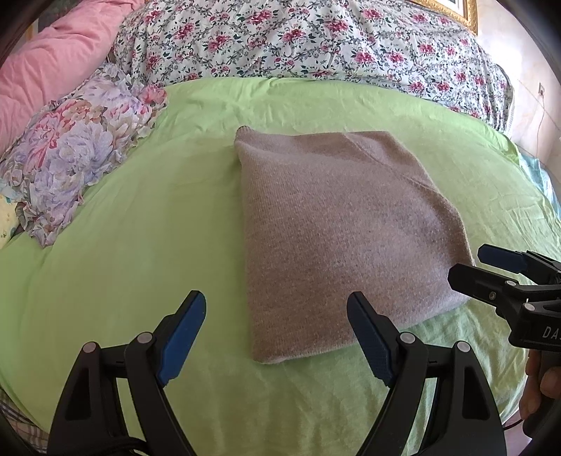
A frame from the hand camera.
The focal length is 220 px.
**Find the distance between point (407, 82) and the camera. A rough figure will do.**
38cm.

**Camera-to-point (216, 404) range? A rough figure will do.**
13cm.

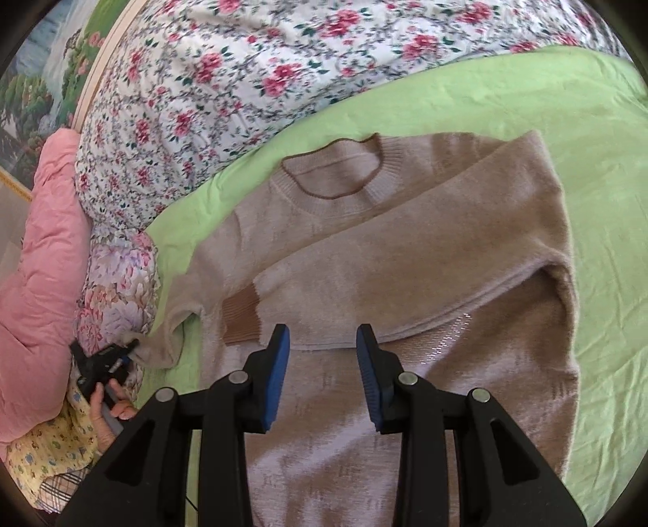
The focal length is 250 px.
**Find the distance between point (372, 241) and the camera. A rough figure will do.**
27cm.

**Camera-to-point (335, 470) range? A rough figure will do.**
19cm.

